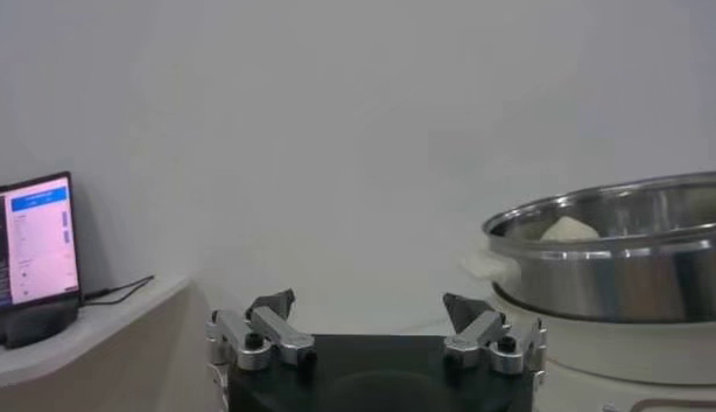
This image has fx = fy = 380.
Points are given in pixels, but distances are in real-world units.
Measured point to point, the spot at pixel x=538, y=30 and the spot at pixel x=451, y=29 are 157 millimetres apart.
From where the picture was taken, the spot at pixel x=292, y=190 is about 741 millimetres away.
The spot at pixel x=598, y=20 sits 691 millimetres from the camera.
